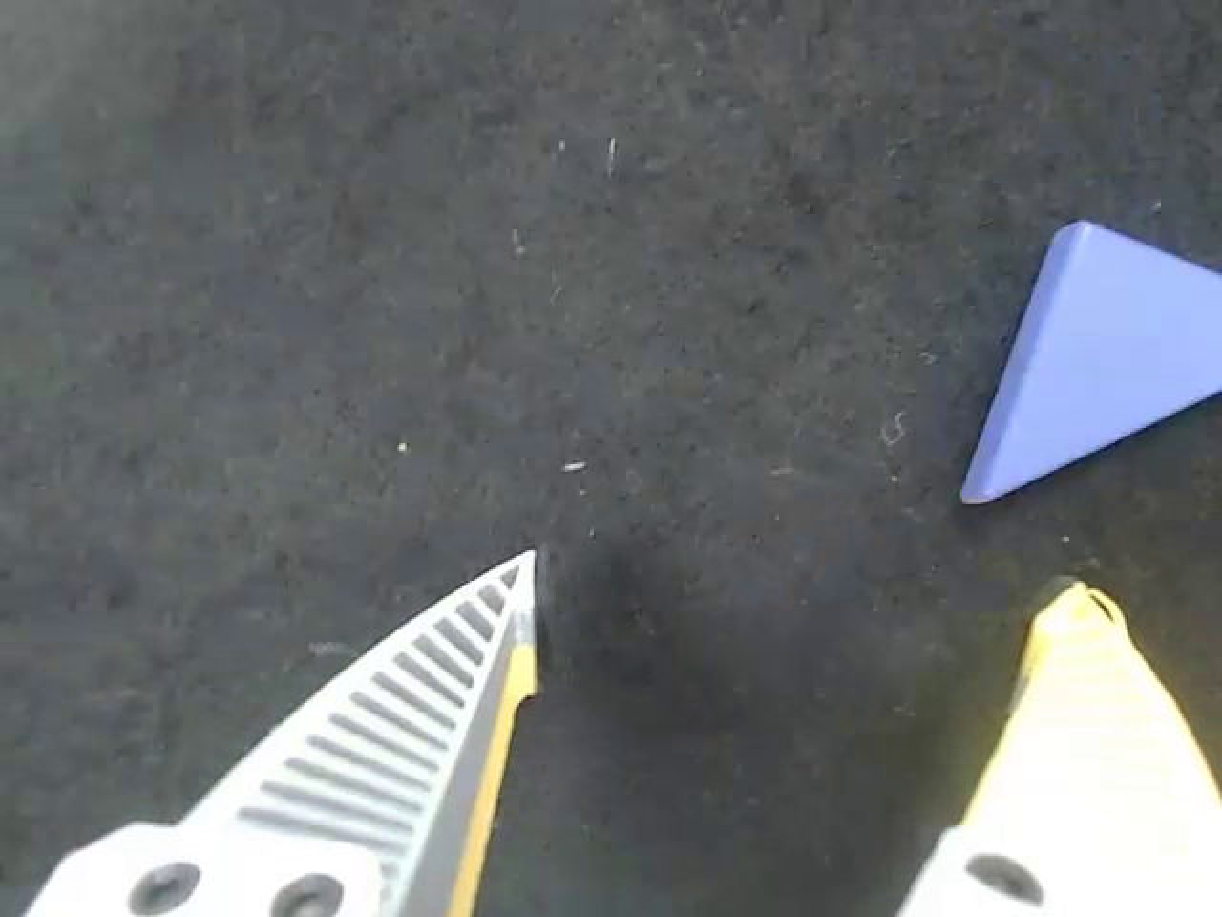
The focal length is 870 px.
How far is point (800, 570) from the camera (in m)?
0.144
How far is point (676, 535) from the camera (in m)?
0.143
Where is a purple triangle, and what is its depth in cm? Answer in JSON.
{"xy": [1098, 352], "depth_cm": 13.7}
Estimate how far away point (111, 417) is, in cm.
13.9
